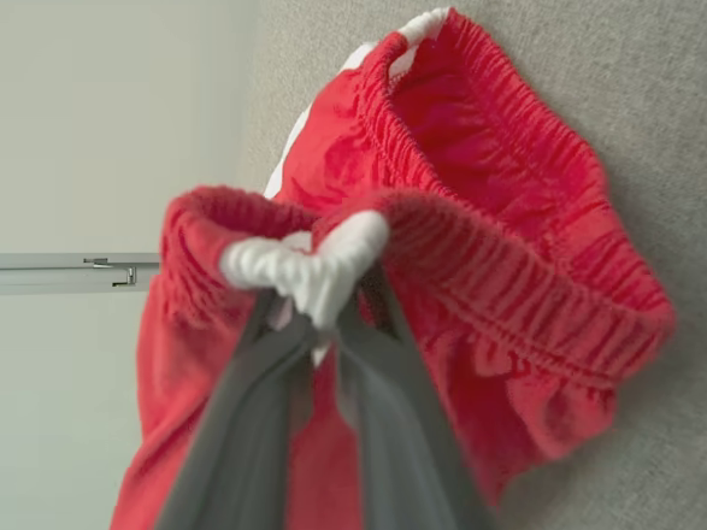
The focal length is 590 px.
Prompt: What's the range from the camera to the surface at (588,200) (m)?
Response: It's roughly 0.153 metres from the lens.

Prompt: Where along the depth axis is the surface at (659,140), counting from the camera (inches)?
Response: It's roughly 5.7 inches from the lens.

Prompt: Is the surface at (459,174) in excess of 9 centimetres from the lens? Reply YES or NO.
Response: YES

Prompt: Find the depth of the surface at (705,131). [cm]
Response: Roughly 13.7 centimetres.

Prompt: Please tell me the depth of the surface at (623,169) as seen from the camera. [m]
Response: Estimated at 0.153 metres.

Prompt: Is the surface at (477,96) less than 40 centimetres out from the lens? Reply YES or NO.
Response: YES

